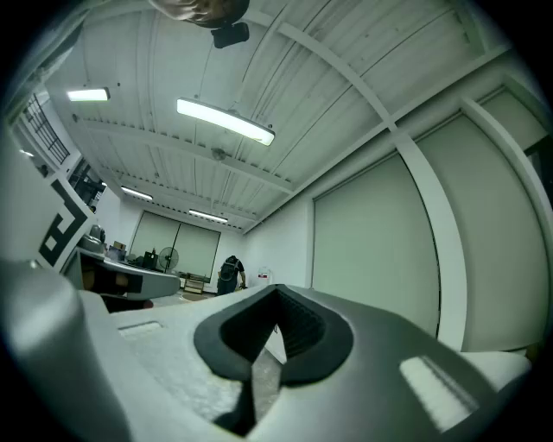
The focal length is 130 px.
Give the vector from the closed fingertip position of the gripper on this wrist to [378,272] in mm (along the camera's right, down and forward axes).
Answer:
(1021, 462, 977)

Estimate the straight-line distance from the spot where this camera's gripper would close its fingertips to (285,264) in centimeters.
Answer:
234.7

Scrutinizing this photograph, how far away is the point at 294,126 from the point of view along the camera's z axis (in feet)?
4.777

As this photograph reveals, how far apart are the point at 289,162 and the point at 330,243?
140.6cm

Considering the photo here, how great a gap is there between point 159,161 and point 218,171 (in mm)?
1421

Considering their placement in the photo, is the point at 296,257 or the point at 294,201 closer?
the point at 296,257

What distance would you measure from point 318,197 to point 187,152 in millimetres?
2296

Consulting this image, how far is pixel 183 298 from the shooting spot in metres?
1.883

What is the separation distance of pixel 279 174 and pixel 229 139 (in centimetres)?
110.5

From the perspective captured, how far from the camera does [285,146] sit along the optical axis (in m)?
1.752

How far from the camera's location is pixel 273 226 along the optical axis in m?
3.269

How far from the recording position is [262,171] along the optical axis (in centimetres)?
221.9

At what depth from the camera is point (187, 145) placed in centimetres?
169.4

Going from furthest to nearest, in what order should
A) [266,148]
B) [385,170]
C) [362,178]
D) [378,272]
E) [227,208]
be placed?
[227,208]
[266,148]
[362,178]
[385,170]
[378,272]

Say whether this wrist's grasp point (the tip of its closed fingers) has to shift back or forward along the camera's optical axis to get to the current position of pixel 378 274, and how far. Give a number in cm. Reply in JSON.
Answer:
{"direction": "forward", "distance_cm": 95.9}

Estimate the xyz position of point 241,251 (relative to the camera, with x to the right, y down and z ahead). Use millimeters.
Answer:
(-1428, 1232, 5143)

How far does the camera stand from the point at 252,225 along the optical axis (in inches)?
172.52

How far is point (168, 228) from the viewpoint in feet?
13.786

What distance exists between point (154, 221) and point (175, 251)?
60.42 inches

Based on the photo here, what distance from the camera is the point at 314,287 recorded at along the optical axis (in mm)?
1751

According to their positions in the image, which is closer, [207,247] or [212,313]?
[212,313]

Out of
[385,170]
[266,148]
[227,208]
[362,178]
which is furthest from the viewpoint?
[227,208]

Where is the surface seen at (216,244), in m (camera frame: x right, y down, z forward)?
(-2.387, 0.932, 4.895)

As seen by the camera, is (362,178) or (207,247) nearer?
(362,178)

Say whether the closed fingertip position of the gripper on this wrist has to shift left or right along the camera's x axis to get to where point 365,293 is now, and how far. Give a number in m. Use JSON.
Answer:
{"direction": "right", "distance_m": 0.923}

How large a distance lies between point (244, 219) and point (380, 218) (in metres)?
3.907

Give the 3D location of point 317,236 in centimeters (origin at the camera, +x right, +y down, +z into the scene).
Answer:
(64.1, 25.0, 202.2)
